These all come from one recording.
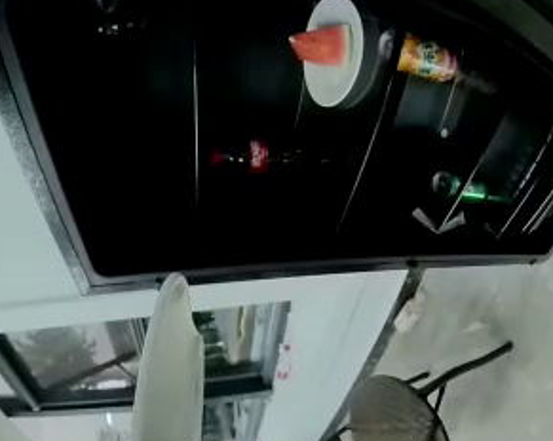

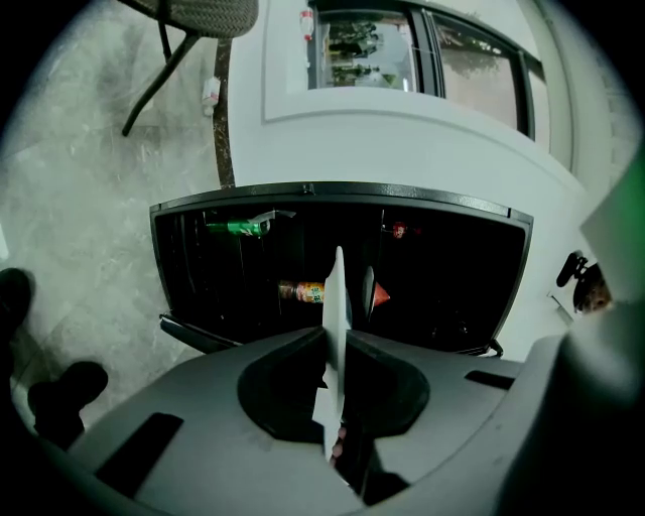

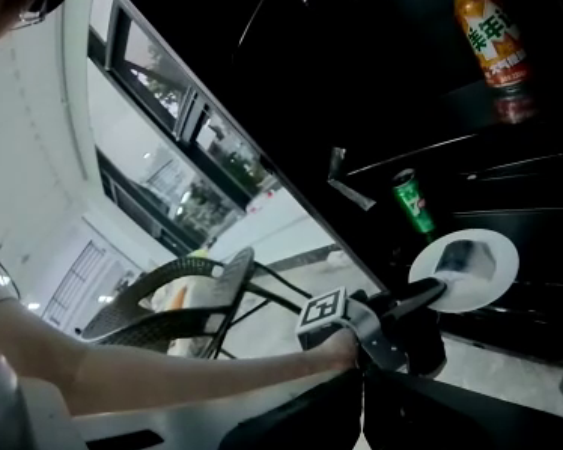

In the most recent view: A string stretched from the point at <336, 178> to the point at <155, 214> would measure 289.7 cm.
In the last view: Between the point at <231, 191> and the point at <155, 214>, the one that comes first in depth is the point at <231, 191>.
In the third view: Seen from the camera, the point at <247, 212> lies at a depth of 161.3 cm.
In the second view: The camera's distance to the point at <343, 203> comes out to 22.5 cm.
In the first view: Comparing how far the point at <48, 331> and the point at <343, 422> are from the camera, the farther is the point at <343, 422>.
